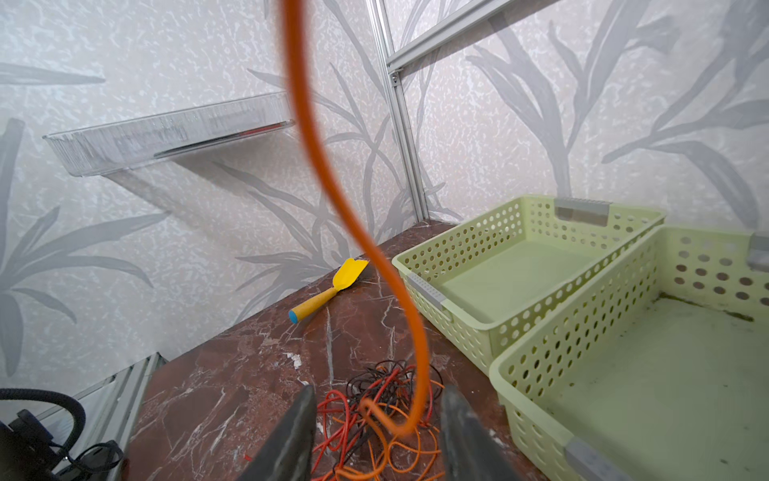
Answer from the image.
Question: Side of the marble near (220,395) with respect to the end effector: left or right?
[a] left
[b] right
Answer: [a]

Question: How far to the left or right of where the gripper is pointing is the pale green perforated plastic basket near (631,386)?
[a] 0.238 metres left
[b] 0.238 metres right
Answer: [b]

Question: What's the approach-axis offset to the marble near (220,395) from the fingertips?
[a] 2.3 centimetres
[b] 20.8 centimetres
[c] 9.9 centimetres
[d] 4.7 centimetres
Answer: [b]

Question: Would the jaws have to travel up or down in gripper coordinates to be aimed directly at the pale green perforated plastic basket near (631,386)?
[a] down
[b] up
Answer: [a]

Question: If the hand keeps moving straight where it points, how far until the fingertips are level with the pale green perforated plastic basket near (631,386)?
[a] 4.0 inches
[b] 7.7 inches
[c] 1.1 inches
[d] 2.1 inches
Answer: [a]

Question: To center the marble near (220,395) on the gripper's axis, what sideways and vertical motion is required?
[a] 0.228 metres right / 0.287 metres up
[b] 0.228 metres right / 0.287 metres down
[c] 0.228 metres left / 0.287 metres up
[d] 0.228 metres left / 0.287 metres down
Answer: [d]

